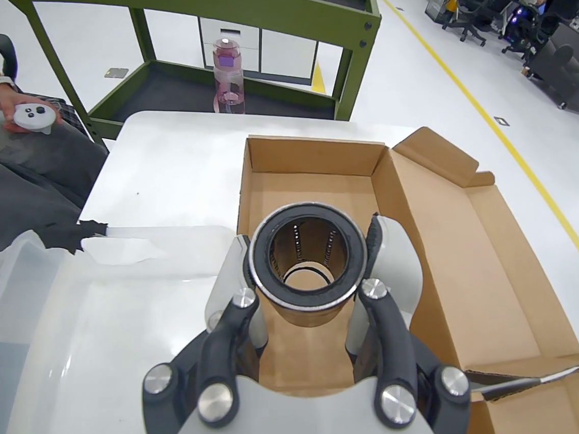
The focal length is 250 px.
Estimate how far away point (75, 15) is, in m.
1.871
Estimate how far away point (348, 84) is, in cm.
45.4
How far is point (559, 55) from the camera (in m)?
2.285
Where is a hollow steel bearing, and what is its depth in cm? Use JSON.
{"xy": [307, 298], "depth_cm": 10.1}
